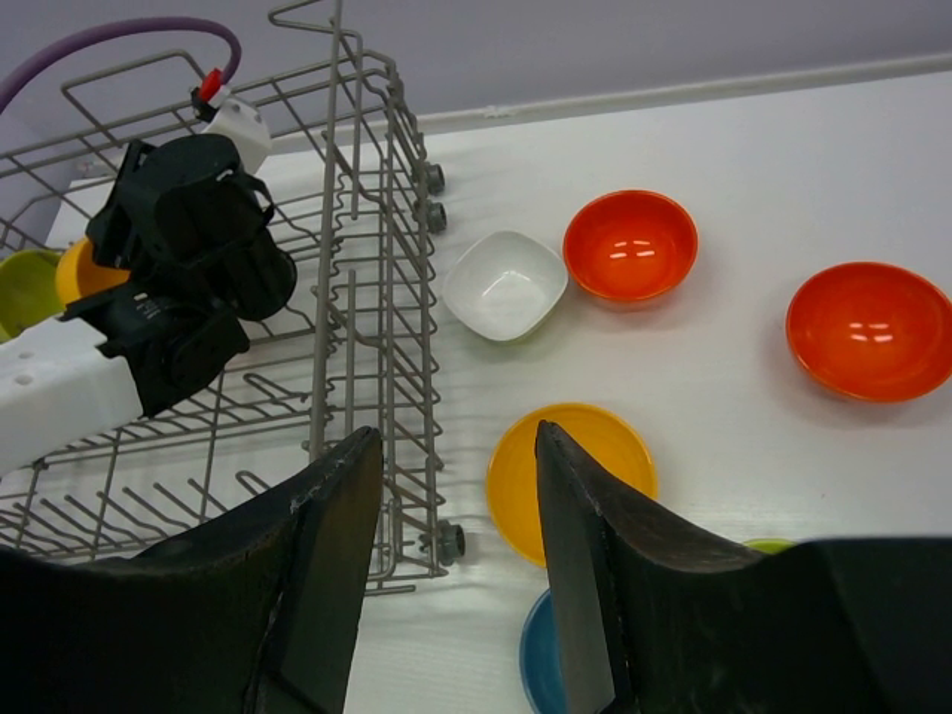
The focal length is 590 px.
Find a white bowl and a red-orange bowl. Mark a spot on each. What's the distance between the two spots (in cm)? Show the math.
White bowl: at (507, 281), depth: about 55.8 cm
Red-orange bowl: at (867, 323), depth: about 44.6 cm
Difference in the image plane: about 27.5 cm
Depth difference = 55.8 - 44.6 = 11.2 cm
Total distance = sqrt(difference in the image plane^2 + depth difference^2) = sqrt(27.5^2 + 11.2^2) = 29.7 cm
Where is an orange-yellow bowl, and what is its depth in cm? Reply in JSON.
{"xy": [603, 435], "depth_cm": 45.3}
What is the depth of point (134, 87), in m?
0.69
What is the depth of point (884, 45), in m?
0.56
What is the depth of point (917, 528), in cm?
40.5
